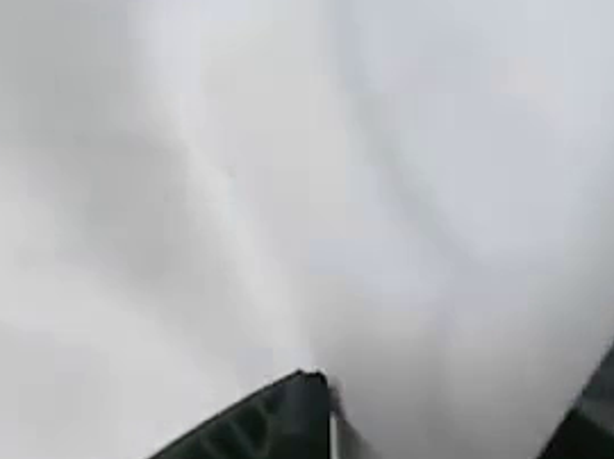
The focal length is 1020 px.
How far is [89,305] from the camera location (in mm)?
150

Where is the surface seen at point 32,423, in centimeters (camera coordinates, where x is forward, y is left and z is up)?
(15.6, 4.0, -2.9)

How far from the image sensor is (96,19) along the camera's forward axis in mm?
137

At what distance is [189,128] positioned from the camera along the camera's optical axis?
5.55 inches

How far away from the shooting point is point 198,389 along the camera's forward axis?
15.0cm

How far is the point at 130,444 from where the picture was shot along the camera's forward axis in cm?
15.4

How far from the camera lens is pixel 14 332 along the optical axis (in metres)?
0.152

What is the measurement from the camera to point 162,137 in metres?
0.142

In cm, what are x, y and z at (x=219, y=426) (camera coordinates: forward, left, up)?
(11.8, 1.0, -2.2)

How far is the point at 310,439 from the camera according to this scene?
11.8 centimetres

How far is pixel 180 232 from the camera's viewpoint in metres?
0.145

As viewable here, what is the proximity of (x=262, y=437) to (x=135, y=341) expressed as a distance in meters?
0.039

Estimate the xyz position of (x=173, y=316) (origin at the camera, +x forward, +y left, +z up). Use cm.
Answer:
(14.8, 1.9, -1.2)
